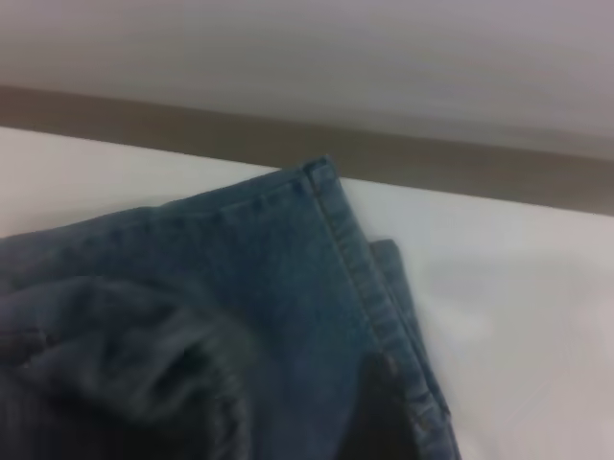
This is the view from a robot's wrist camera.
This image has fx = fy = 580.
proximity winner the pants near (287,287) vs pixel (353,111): The pants near (287,287)
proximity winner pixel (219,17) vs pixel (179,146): Pixel (219,17)
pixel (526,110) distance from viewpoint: 17.2 inches
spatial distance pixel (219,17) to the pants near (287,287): 7.5 inches
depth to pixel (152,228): 16.8 inches
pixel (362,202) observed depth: 16.5 inches
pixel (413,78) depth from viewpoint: 16.6 inches
